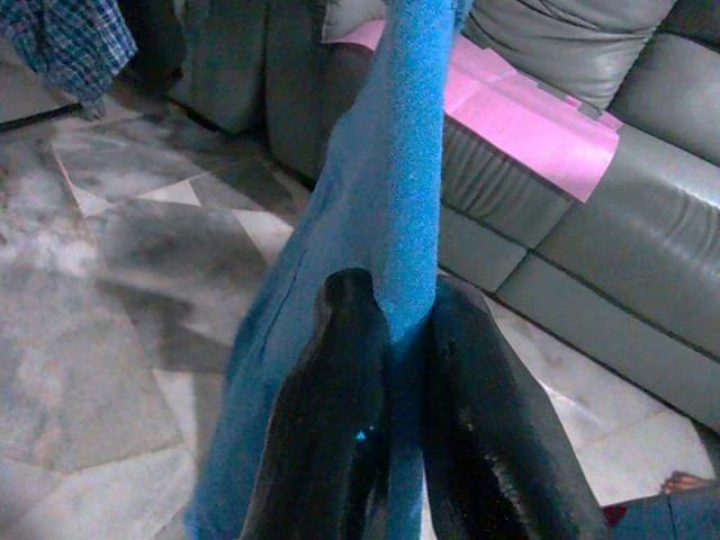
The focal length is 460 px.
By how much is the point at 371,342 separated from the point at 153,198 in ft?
3.714

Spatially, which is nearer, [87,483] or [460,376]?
[460,376]

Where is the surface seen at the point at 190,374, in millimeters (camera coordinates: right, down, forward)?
(-309, 187, 809)

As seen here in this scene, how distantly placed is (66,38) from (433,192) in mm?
830

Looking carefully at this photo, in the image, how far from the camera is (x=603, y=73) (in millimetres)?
1154

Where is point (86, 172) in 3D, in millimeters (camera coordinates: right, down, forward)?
(-656, -227, 1068)

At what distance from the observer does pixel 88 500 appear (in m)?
0.644

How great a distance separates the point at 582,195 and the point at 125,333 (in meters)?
0.850

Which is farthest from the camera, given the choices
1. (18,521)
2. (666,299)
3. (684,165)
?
(684,165)

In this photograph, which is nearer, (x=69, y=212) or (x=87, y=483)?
(x=87, y=483)

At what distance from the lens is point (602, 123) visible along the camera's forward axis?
39.41 inches

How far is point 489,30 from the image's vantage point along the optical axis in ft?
3.833

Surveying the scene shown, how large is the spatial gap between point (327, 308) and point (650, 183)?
0.930 metres

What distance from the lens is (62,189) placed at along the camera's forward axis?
3.318ft

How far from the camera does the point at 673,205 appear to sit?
2.669 ft

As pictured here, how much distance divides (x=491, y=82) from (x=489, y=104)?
10.8 cm

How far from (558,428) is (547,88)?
125.7cm

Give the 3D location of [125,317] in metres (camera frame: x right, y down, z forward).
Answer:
(-0.445, 0.091, 0.846)

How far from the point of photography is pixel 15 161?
1032 millimetres

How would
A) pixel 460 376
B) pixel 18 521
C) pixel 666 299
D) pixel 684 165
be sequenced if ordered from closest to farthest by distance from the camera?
pixel 460 376 → pixel 18 521 → pixel 666 299 → pixel 684 165

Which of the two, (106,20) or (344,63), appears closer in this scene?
(106,20)

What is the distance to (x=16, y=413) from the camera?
69.5cm

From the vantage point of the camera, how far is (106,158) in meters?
1.120
